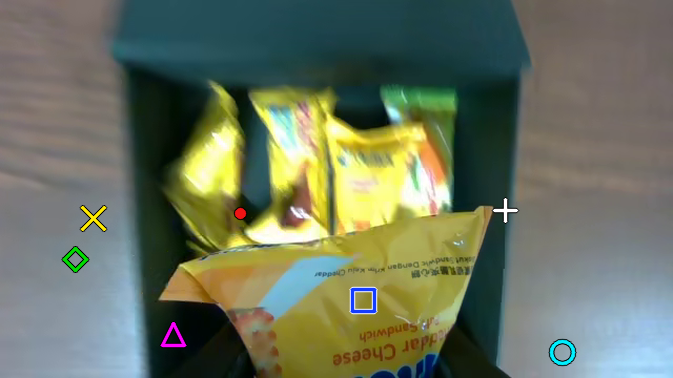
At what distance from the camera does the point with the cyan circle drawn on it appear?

The point with the cyan circle drawn on it sits about 12 in away.

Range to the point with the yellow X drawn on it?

I'd say 9 in.

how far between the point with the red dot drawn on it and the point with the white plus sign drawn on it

7 in

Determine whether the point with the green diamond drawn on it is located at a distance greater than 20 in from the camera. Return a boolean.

False

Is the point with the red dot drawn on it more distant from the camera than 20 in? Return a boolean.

False

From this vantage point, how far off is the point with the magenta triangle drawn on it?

Somewhere near 8 in.

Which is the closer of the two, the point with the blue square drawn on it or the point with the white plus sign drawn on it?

It looks like the point with the blue square drawn on it is nearer.

